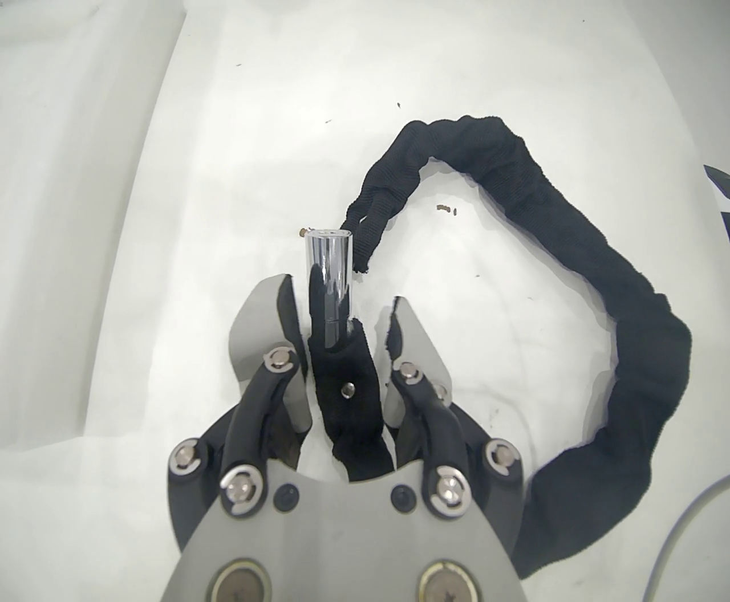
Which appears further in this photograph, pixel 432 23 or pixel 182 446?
pixel 432 23

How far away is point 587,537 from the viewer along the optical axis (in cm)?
10.5

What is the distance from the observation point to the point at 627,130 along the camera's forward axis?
0.172m

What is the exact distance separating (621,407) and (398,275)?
0.129 m

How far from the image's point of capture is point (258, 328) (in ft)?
0.306

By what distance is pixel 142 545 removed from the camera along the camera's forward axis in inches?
4.72

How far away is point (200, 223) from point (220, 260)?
0.026 m

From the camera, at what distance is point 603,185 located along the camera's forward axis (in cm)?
16.2

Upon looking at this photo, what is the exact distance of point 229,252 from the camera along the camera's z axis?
5.81 inches

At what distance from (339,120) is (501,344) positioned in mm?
162

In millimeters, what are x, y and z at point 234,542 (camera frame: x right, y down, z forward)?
(-22, 46, 50)

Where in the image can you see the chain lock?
(571, 239)

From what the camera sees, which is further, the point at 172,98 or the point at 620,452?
the point at 172,98

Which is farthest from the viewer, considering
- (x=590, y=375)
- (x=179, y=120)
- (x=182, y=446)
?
(x=179, y=120)

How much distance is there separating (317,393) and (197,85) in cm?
20.8

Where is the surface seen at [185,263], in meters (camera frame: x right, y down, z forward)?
(-0.089, -0.023, 0.146)

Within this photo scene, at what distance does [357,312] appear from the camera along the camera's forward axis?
0.142 metres

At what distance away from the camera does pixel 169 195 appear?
0.502ft
